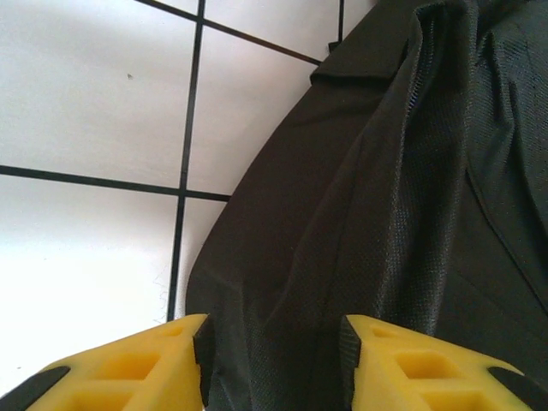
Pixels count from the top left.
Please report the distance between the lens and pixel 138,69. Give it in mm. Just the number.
176
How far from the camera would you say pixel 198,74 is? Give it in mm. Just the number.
191
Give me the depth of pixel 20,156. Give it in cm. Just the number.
15.0
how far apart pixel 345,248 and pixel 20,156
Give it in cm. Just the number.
14.7
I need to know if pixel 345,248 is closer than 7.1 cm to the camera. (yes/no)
no
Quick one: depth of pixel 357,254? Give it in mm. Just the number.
105
